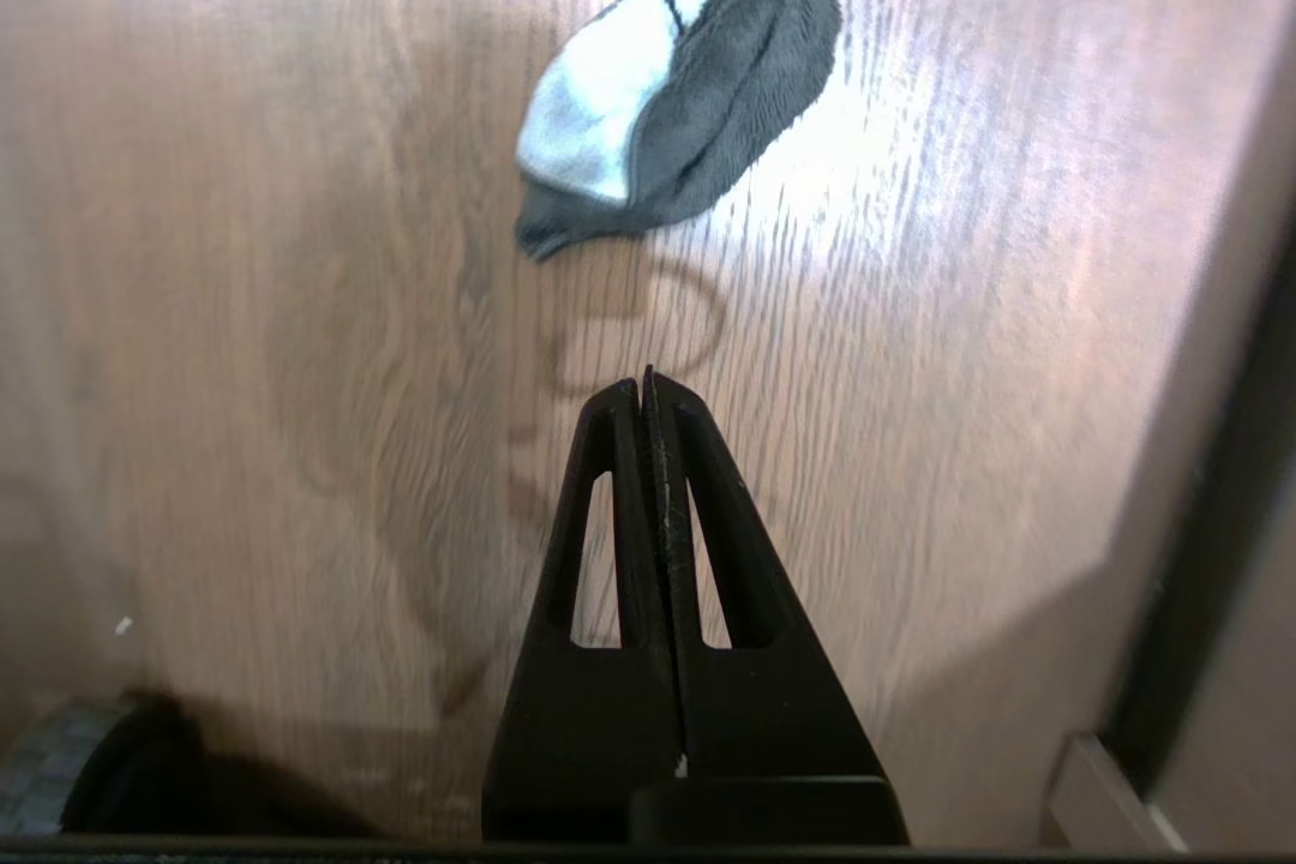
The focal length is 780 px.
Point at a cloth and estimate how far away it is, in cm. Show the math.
Location: (667, 114)
Endpoints: (521, 130), (786, 130)
Apparent size = 786 - 521 = 265 px
Actual size: about 11.9 cm
Distance = focal length * actual size / apparent size = 780 * 11.9 / 265 = 35.0 cm
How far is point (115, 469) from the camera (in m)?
0.466
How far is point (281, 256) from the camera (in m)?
0.412
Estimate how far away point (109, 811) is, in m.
0.445
